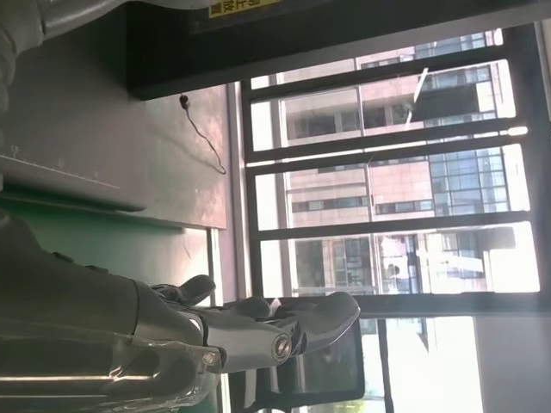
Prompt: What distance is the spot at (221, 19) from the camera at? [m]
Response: Approximately 0.441 m.

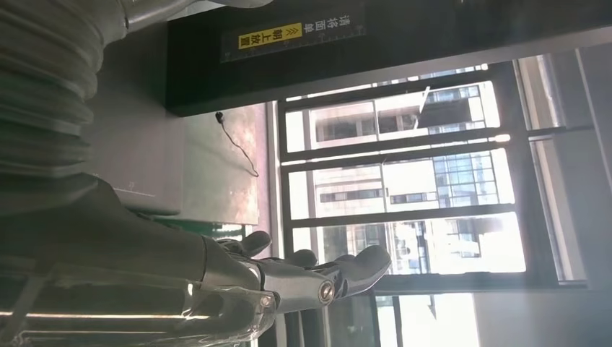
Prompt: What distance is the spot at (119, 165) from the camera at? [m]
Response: Approximately 0.353 m.

